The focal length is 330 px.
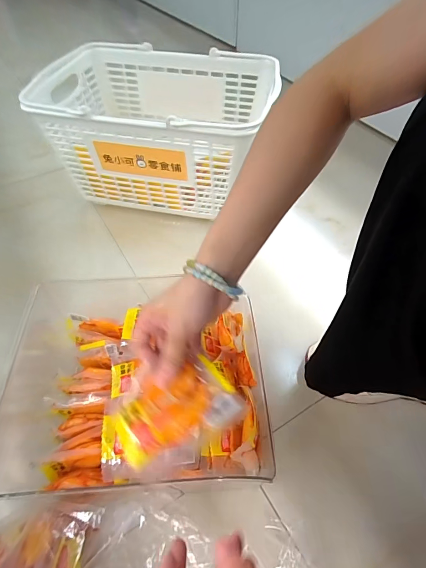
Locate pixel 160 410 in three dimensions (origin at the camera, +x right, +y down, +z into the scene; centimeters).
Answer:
(-4.6, 11.1, 29.3)

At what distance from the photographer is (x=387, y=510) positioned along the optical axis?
41.6 centimetres

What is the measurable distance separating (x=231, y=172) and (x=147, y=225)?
231 mm

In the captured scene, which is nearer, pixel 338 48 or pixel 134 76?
pixel 338 48

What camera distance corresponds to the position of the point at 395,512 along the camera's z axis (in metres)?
0.415

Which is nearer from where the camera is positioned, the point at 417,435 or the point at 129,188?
the point at 417,435

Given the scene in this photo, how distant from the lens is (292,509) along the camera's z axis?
0.420 meters

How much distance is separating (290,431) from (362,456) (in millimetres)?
100

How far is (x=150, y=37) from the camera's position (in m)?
1.632

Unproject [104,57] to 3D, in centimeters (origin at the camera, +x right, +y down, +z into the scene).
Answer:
(-24.2, -50.7, 74.6)

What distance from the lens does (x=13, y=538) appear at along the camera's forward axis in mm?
348

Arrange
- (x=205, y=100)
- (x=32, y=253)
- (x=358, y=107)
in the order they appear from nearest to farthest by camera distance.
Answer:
(x=358, y=107) → (x=32, y=253) → (x=205, y=100)

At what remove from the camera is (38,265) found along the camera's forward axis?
658mm

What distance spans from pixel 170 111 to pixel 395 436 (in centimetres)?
80.3

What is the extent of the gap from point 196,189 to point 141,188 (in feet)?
0.384

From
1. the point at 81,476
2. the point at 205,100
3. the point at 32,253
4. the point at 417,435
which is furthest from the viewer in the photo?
the point at 205,100

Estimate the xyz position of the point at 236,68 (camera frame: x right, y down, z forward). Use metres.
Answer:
(0.049, -0.450, 0.695)

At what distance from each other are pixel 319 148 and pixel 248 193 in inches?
3.00

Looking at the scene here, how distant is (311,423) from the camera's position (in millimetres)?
482

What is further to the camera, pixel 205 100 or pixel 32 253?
pixel 205 100

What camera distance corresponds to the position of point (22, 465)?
38.8cm

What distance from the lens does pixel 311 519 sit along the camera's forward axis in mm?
413

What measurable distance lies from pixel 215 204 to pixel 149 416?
467mm
